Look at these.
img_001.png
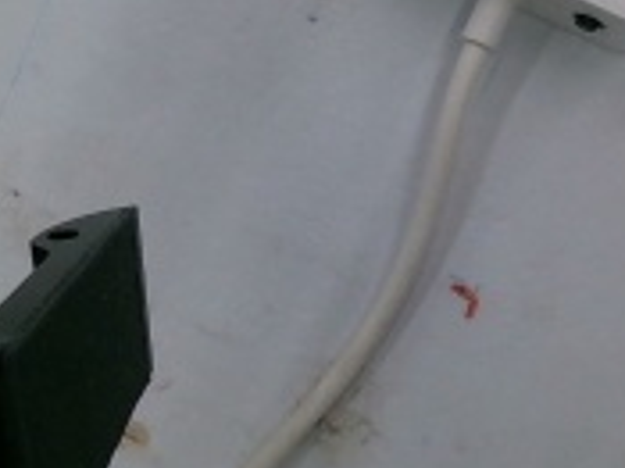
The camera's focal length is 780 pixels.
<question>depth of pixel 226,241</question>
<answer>Approx. 233mm</answer>
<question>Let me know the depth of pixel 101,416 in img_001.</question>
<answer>Approx. 94mm</answer>
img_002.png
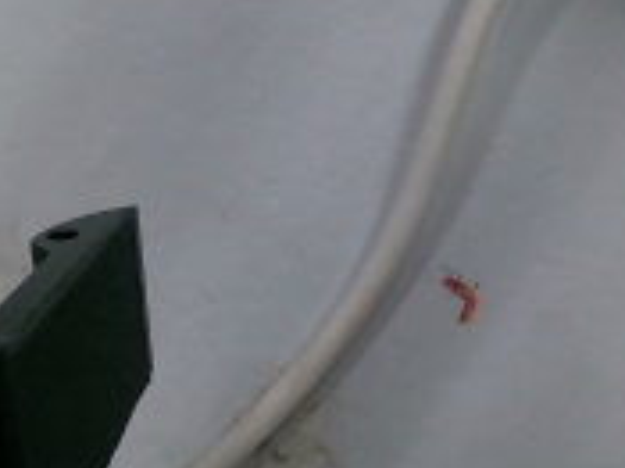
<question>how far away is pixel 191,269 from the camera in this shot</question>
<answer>Approx. 179mm</answer>
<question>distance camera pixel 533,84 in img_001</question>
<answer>Approx. 219mm</answer>
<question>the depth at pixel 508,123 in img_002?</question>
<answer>Approx. 175mm</answer>
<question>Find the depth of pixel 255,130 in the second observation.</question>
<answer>Approx. 178mm</answer>
